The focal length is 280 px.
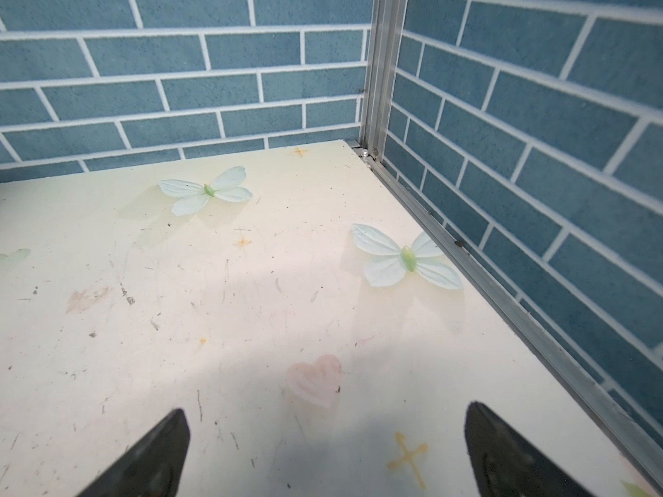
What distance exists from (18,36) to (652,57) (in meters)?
0.542

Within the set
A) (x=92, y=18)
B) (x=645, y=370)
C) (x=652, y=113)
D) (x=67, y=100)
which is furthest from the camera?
(x=67, y=100)

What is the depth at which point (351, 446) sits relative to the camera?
0.520ft

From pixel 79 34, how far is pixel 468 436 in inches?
18.66

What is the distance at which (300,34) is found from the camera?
383mm

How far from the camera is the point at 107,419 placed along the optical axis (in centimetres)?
16.0

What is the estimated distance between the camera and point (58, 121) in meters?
0.341

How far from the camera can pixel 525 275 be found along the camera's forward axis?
11.32 inches

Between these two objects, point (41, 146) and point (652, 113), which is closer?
point (652, 113)

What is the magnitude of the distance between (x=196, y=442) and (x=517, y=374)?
0.696 ft

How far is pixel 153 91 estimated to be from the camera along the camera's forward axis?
35.9cm

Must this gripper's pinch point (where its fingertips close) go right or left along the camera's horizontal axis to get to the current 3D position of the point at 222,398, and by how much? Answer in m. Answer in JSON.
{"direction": "left", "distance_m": 0.066}

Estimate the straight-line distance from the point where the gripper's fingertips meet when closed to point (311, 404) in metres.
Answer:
0.090

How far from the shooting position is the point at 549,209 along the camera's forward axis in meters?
0.254

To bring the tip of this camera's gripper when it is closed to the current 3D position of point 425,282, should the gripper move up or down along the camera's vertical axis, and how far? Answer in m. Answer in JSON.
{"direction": "up", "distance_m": 0.025}

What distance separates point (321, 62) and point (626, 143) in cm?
35.3

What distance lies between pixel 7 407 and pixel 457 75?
1.513 feet

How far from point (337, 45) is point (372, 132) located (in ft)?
0.420

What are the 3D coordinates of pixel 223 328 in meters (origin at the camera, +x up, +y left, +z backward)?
(-0.057, 0.082, -0.208)

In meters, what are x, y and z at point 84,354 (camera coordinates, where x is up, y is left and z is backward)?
(-0.069, 0.173, -0.188)

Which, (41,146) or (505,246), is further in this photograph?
(41,146)

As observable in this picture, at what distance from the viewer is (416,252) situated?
0.916 feet

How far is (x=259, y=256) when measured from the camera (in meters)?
0.264

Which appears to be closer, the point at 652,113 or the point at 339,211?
the point at 652,113

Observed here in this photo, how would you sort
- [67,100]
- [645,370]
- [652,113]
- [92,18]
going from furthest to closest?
[67,100] → [92,18] → [645,370] → [652,113]

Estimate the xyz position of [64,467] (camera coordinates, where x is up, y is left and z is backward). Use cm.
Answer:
(-11.1, 14.5, -14.3)

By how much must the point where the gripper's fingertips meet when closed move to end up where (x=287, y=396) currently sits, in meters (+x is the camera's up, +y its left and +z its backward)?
(-0.035, 0.024, -0.084)
